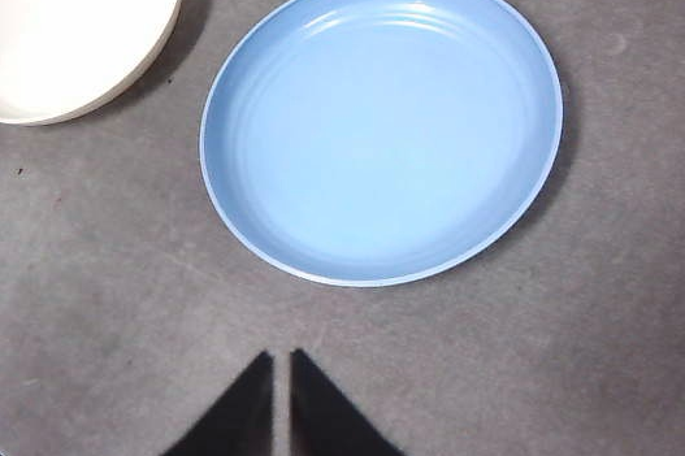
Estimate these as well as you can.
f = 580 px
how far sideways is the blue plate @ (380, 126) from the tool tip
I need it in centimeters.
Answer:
right: 5.9 cm
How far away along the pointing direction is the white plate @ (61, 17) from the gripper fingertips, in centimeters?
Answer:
about 37.0 cm
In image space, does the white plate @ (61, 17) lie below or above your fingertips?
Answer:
above
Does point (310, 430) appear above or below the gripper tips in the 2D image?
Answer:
below
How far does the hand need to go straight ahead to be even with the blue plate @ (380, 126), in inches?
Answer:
about 9.5 in
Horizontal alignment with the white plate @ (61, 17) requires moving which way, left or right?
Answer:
left
